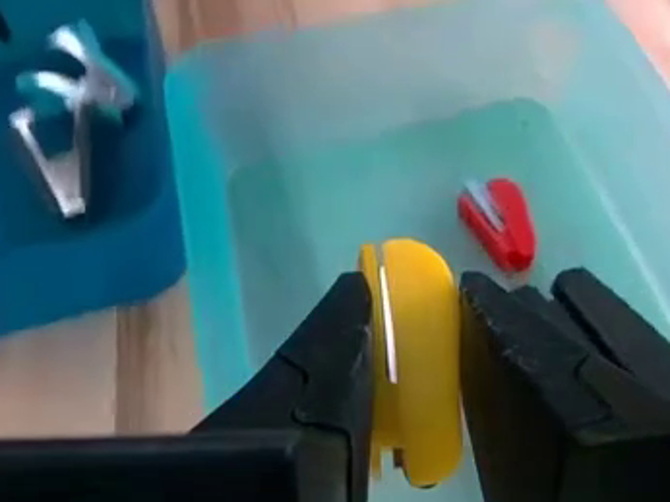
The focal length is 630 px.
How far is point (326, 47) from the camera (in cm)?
27.3
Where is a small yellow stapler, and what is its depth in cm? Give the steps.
Position in the image: (405, 297)
Edges: (407, 238), (419, 488)
Span in the image = √((419 − 407)² + (488 − 238)²) = 250 px
Physical span ≈ 3.9 cm
Depth = focal length × physical span ÷ span in the image = 630 × 3.9 ÷ 250 = 9.8 cm
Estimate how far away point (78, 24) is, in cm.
33.3
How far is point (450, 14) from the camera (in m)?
0.271
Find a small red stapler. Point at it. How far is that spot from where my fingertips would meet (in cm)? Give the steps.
Where the fingertips would meet: pixel (417, 298), depth ≈ 10.9 cm
Small red stapler: pixel (498, 221), depth ≈ 26.8 cm
Ahead = object depth − fingertip depth = 26.8 − 10.9 = 15.9 cm
Right of the fingertips ≈ 5.0 cm
Down from the fingertips ≈ -0.6 cm
Total distance = √(ahead² + right² + down²) = √(15.9² + 5.0² + (-0.6)²) = 16.7 cm
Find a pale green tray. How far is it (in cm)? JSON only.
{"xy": [603, 55], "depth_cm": 26.5}
